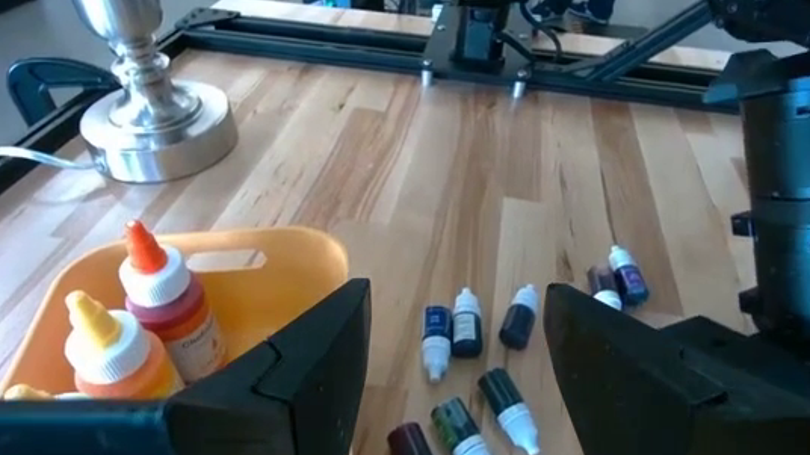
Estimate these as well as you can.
how far left or right do the fingers have to go to be in line with the bottle near (x=115, y=354)
Report lengths in metres. Roughly is fine.
Answer: left: 0.13
Would you say the orange tray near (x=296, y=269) is less than 0.1 metres from the gripper's fingertips? True or false?
Answer: false
I want to know how far the bottle near (x=115, y=354) is from the camera. Report lengths in metres. Roughly is fine. Just the number.
Answer: 0.20
Which way, up or down in the wrist camera picture, should the jaws move so they point straight at the bottle near (x=115, y=354)?
Answer: down
